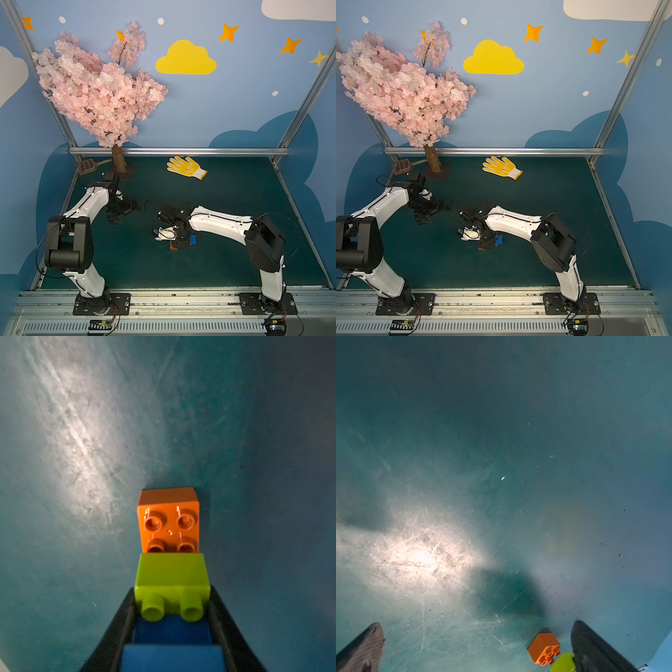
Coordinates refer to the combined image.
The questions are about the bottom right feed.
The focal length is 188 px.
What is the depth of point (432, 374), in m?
0.101
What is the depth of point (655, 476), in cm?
21.1
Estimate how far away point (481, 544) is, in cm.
16.0
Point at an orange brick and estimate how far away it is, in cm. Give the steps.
Position in the image: (543, 651)
Opposite edges: (533, 640), (553, 656)
Size in pixels = √((553 - 533)² + (656 - 640)²) = 26 px
Real size ≈ 3.6 cm
Distance from the camera = focal length × real size / size in pixels = 188 × 3.6 / 26 = 26.0 cm
